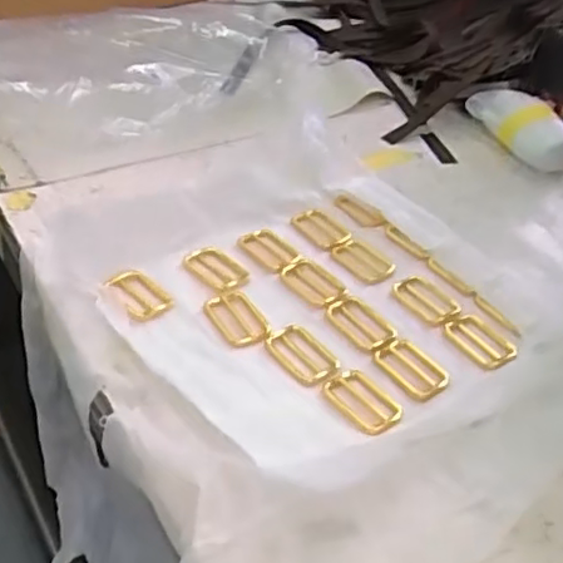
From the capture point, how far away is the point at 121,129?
2.136 ft

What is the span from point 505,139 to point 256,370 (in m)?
0.386

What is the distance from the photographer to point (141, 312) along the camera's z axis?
476 mm

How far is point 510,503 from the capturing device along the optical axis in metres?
0.375

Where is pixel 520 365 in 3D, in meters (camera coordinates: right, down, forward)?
(0.147, 0.051, 0.469)

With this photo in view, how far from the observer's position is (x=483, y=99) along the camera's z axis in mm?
718

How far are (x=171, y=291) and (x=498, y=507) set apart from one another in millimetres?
241

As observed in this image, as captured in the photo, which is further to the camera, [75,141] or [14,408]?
[14,408]

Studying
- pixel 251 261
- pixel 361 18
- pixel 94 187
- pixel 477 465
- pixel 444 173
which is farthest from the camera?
pixel 361 18

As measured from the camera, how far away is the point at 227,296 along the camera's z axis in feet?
1.637

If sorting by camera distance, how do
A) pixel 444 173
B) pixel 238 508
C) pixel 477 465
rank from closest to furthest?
1. pixel 238 508
2. pixel 477 465
3. pixel 444 173

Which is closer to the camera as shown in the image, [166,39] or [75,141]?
[75,141]

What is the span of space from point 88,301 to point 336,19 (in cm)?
57.5

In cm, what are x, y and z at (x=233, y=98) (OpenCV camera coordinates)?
(-4.6, -17.7, 72.4)

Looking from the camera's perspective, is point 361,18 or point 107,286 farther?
point 361,18

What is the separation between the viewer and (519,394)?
438 mm

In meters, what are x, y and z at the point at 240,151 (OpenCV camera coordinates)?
(-0.035, -0.111, 0.638)

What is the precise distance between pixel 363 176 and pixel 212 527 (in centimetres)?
34.0

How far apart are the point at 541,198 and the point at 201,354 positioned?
0.356 meters

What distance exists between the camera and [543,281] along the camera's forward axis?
1.879 feet

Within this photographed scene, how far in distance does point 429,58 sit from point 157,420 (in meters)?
0.532

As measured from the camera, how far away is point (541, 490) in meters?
0.378

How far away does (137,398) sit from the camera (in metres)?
0.424
